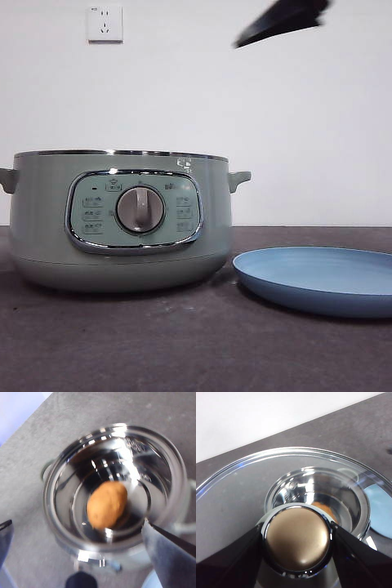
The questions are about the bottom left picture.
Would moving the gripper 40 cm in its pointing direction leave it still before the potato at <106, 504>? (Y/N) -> N.
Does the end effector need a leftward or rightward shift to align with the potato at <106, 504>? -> From what I can see, right.
